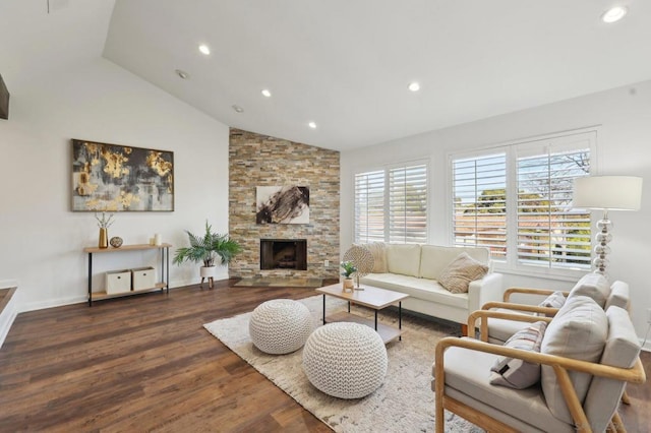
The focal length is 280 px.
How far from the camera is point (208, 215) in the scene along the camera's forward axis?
5.48 metres

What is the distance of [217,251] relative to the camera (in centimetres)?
516

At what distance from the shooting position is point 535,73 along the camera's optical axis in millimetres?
2828

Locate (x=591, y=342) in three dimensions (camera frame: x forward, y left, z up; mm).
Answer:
(1217, -1149, -542)

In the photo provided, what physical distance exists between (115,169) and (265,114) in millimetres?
2547

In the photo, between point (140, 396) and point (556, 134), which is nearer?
point (140, 396)

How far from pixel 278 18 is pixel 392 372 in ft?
11.5

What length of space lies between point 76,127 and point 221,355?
4071 millimetres

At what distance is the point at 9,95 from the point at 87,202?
1600 millimetres

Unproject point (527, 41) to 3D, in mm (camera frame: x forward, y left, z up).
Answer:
(2477, -1774, 1542)

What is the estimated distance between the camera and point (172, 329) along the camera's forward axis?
10.5 feet

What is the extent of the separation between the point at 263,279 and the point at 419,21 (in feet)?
15.9

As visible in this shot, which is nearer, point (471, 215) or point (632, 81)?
point (632, 81)

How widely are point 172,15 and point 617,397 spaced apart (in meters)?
4.68

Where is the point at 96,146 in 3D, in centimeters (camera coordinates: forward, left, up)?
(430, 350, 106)

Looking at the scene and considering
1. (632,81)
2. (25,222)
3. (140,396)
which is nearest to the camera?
(140,396)

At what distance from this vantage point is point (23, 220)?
3.83m

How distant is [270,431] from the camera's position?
1.72 metres

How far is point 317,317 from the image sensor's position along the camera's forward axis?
3.56 meters

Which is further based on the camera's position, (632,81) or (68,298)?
(68,298)

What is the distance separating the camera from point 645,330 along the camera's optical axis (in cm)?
272

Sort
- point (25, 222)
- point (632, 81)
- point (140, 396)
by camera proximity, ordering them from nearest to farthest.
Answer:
point (140, 396) < point (632, 81) < point (25, 222)

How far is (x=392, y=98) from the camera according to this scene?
369cm
